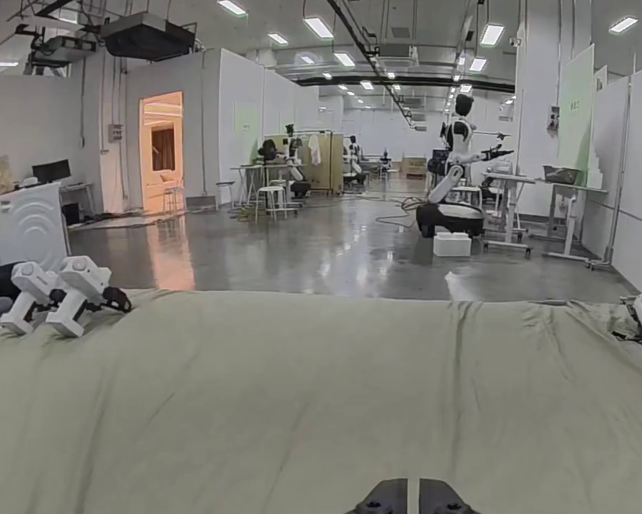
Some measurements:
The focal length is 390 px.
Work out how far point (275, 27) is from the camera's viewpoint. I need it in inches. 276.4
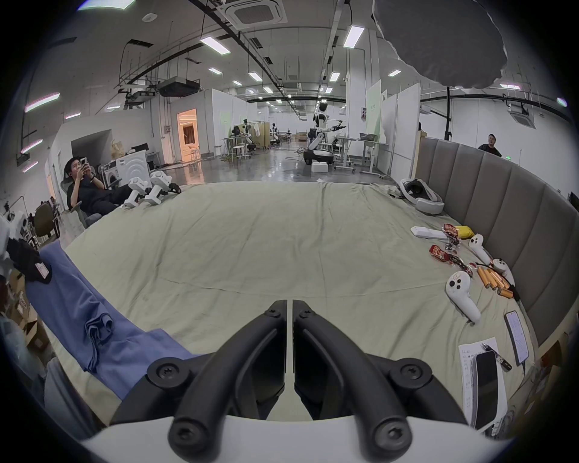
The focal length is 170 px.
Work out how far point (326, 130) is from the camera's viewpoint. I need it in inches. 132.5
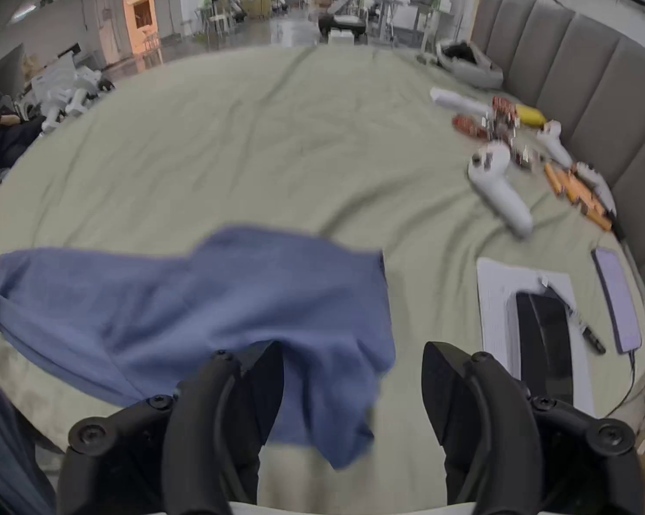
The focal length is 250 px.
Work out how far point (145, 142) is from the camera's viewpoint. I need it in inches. 13.0
